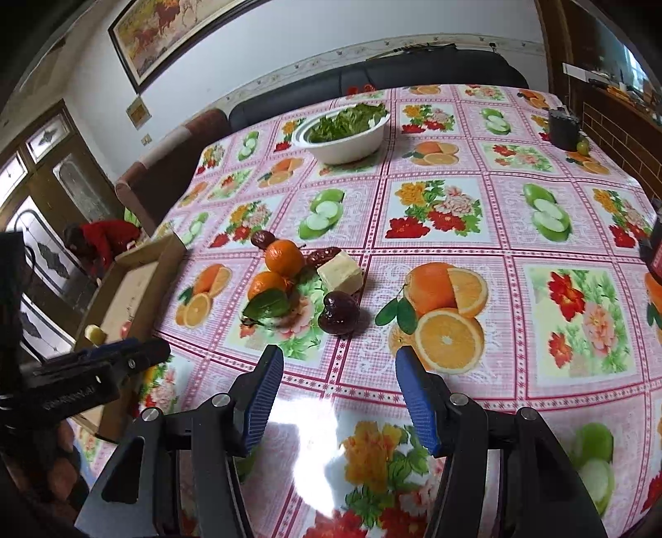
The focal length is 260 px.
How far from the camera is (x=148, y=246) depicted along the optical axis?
33.8 cm

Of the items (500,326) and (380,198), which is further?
(380,198)

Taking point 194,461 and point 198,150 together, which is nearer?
point 194,461

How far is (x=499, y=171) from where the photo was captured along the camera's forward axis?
240 millimetres

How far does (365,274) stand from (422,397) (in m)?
0.140

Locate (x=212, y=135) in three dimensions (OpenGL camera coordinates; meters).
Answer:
(-0.889, 1.060, -1.429)

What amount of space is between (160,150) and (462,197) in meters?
1.609

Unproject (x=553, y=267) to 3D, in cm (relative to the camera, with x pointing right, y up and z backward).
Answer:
(17.7, 1.4, -15.3)

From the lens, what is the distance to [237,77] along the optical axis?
4.173 ft

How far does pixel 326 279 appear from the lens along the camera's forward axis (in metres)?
0.189

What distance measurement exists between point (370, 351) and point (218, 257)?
0.234 meters

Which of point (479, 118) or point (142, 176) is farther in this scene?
point (142, 176)

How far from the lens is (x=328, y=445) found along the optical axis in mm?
136

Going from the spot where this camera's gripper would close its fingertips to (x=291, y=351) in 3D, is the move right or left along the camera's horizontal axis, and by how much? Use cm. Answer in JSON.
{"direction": "left", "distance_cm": 3.6}

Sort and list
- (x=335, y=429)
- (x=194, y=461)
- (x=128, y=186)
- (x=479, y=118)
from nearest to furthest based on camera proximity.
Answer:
1. (x=194, y=461)
2. (x=335, y=429)
3. (x=479, y=118)
4. (x=128, y=186)

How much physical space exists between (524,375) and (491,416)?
3.26 inches

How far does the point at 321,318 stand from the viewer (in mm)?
177

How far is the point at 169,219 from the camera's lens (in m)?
0.459

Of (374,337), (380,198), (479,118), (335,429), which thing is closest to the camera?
(335,429)

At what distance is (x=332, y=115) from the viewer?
364 mm

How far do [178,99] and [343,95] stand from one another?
149.3 centimetres

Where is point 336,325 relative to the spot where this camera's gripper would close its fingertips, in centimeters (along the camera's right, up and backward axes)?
(-0.2, 0.9, -4.3)

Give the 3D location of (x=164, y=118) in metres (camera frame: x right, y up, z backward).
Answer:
(-1.574, 1.515, -1.541)

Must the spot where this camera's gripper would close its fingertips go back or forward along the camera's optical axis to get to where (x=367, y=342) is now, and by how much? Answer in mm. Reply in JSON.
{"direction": "forward", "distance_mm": 45}

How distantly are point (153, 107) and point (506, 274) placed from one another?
2737 millimetres

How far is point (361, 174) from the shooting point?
0.309 meters

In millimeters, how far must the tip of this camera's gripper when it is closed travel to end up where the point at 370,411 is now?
48
